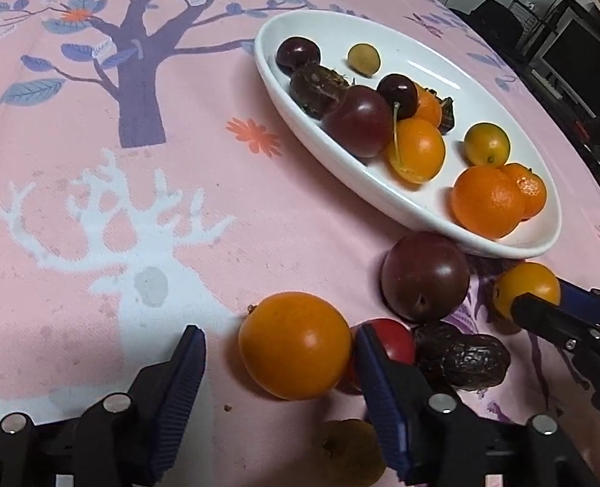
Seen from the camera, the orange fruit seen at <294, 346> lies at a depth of 106 millimetres.
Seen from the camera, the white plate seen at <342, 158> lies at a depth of 152 millimetres.
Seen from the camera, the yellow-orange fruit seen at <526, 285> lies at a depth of 164 millimetres.
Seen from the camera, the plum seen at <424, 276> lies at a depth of 145 millimetres.
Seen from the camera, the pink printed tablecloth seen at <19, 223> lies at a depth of 119 millimetres.
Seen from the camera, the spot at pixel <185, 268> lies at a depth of 140 millimetres.
